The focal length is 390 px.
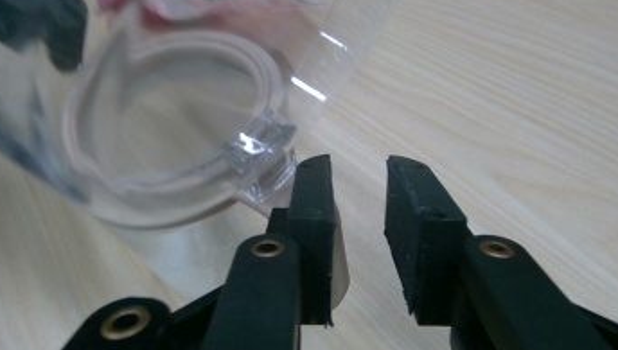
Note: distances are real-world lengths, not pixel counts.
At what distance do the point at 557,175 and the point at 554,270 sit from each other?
0.06 m

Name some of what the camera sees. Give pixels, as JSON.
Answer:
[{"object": "clear domed plastic lid", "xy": [214, 56]}]

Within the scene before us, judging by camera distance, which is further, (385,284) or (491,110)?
(491,110)

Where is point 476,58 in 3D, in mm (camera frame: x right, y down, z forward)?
(118, -82, 266)

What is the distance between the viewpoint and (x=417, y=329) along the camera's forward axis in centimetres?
16.7

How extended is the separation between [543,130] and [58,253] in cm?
27.7

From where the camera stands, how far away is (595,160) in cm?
20.8

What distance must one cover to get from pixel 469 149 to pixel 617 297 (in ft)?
0.32

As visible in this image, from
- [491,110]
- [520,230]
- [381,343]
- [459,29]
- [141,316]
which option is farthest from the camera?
[459,29]

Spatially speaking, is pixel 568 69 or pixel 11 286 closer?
pixel 11 286

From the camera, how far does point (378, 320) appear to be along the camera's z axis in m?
0.17

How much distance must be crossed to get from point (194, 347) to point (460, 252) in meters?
0.05

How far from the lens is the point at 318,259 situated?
70 mm

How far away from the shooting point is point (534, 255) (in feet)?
0.59

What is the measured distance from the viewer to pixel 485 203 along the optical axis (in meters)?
0.20

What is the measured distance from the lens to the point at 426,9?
306mm

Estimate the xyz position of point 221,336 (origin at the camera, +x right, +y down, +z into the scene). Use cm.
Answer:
(-1.0, 1.9, 4.8)

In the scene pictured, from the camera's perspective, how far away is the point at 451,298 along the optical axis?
0.07 metres
